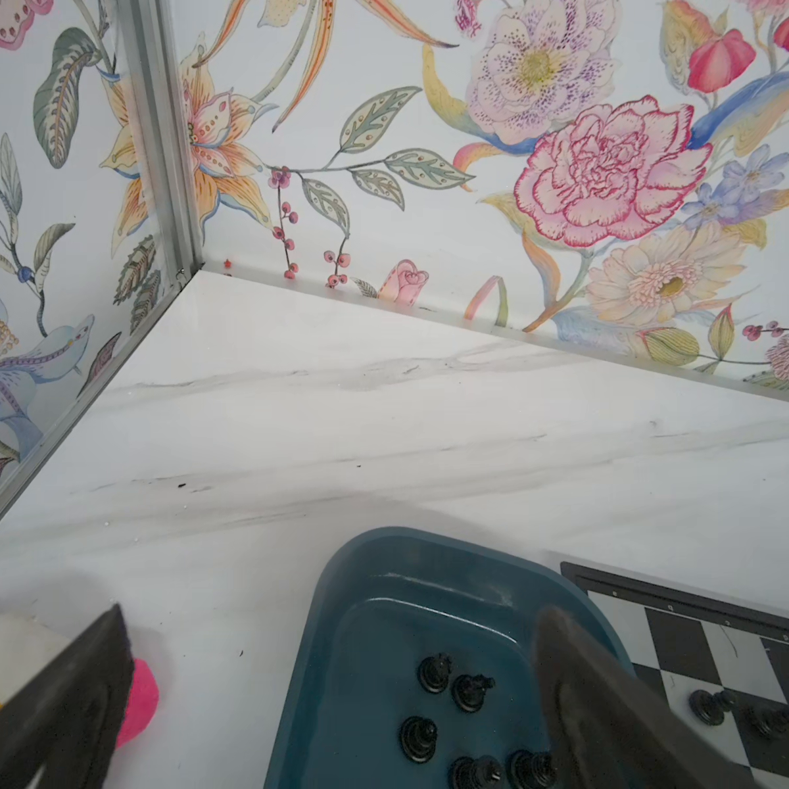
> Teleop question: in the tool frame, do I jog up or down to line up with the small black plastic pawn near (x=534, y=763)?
down
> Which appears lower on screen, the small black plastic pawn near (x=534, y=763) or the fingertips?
the small black plastic pawn near (x=534, y=763)
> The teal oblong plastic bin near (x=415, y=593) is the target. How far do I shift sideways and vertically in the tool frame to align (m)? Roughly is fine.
right by 0.06 metres, then down by 0.15 metres
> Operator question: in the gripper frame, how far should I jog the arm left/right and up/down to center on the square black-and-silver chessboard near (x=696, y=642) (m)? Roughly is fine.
right by 0.23 metres, then down by 0.17 metres
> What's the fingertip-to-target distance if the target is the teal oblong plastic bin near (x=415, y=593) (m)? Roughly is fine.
about 0.21 metres
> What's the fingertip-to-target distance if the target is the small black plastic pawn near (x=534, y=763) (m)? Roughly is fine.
about 0.22 metres
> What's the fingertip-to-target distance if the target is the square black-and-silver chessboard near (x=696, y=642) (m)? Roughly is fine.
about 0.31 metres
